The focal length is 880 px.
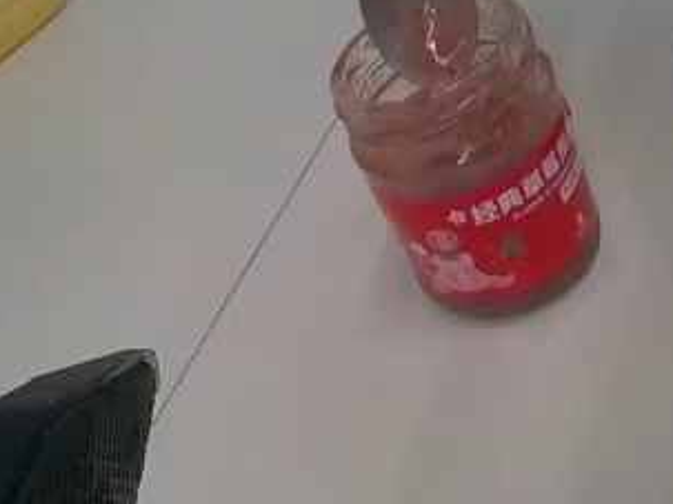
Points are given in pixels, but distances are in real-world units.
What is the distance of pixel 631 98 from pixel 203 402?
0.182 m

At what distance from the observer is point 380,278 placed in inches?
11.71

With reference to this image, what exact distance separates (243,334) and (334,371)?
4.6 centimetres

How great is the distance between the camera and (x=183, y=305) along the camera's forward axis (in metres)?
0.333

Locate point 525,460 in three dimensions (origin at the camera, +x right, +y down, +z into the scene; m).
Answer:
(0.049, 0.054, 0.223)

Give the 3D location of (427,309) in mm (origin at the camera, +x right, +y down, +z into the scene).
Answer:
(29, 18, 278)

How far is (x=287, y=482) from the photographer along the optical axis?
0.827 ft

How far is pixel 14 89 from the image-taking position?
0.569 m

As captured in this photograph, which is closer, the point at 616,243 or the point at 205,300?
the point at 616,243

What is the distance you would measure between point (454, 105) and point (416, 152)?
1.5 centimetres

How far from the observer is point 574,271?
0.253 metres

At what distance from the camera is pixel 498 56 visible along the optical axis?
0.213m

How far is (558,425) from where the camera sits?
227 millimetres

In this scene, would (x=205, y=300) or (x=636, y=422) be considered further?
(x=205, y=300)

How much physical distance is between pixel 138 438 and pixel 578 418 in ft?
0.504

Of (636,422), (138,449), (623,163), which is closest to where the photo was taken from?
(138,449)

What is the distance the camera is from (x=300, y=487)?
0.249 m

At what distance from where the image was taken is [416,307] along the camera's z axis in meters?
0.280

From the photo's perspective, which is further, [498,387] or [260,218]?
[260,218]

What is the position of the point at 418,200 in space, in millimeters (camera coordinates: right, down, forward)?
(22, -13, 230)

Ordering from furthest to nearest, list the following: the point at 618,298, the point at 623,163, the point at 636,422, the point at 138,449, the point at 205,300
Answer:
1. the point at 205,300
2. the point at 623,163
3. the point at 618,298
4. the point at 636,422
5. the point at 138,449

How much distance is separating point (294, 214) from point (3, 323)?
13.7cm

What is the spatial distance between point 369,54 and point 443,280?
0.222 ft
